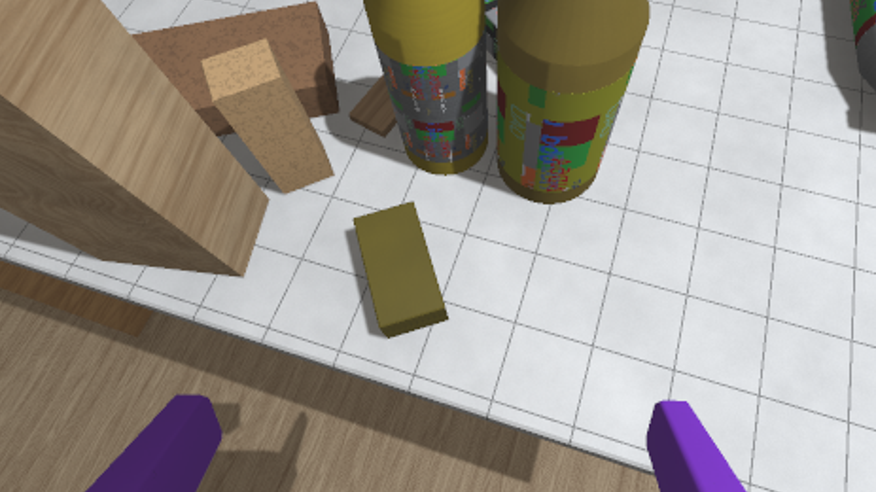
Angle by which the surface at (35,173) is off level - 90°
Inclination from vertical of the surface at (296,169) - 0°
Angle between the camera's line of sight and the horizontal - 65°
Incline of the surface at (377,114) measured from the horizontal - 1°
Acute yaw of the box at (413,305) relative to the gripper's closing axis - 72°
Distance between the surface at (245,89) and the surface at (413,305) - 0.134 meters
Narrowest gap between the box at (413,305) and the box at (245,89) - 0.049 meters
